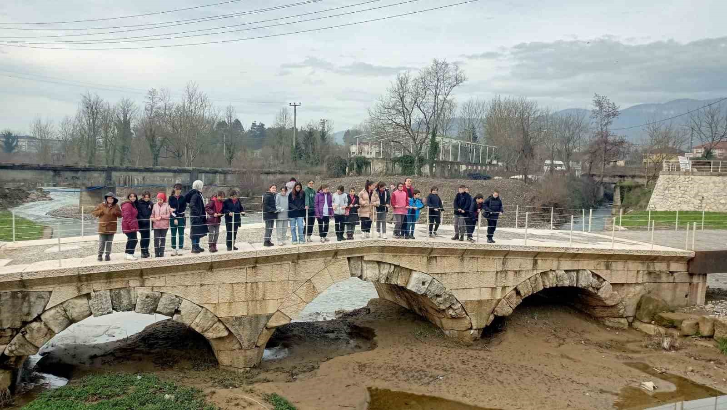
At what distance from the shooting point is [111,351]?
12391 mm

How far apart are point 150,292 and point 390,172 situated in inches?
1539

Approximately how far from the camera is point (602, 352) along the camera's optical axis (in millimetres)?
13117

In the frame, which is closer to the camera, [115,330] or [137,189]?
[115,330]

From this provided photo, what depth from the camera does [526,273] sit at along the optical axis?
13.5 m

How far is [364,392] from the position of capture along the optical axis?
10.9 meters

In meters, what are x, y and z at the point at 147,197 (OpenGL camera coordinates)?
(-4.42, 0.14, -10.59)

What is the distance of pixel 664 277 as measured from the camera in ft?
48.1

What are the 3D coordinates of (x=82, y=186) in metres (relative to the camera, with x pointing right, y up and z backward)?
(-20.91, 1.40, -38.41)

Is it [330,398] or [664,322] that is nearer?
[330,398]

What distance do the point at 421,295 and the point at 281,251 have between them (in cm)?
415

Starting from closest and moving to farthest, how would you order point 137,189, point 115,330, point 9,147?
point 115,330 → point 137,189 → point 9,147

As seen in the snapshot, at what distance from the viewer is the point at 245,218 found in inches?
1204

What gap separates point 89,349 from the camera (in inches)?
496

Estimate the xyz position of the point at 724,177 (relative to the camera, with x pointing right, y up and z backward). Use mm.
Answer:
(22130, 1657, -31688)

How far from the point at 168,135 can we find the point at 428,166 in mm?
27680

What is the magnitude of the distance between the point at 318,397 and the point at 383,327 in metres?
4.57

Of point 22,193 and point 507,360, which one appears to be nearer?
point 507,360

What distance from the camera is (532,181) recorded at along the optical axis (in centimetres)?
4428

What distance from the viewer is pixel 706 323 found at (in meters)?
13.3

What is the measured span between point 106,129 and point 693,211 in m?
53.6

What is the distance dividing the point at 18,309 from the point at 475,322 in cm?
994

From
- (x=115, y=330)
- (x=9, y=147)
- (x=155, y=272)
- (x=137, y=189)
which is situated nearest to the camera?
(x=155, y=272)
